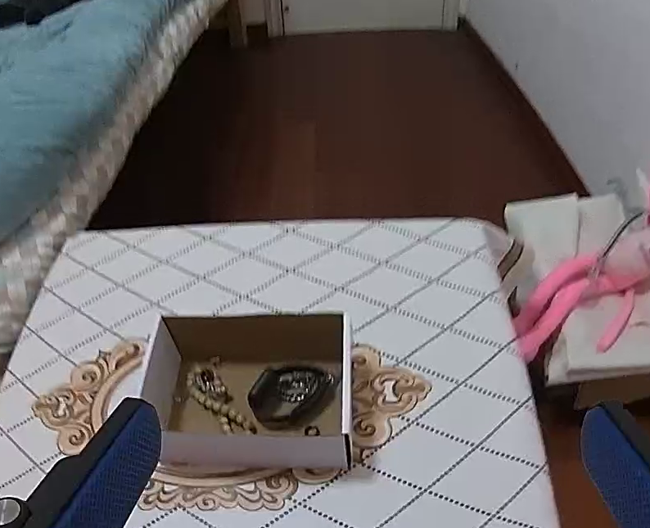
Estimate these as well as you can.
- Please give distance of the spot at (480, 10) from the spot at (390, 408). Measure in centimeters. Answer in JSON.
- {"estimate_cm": 202.9}
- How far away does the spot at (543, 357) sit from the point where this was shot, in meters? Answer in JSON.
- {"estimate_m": 0.784}
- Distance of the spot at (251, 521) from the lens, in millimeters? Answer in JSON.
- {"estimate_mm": 379}
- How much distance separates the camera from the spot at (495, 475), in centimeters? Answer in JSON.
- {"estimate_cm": 39.0}
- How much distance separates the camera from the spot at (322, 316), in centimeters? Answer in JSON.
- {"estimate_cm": 44.3}
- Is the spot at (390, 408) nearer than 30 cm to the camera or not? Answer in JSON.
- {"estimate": false}
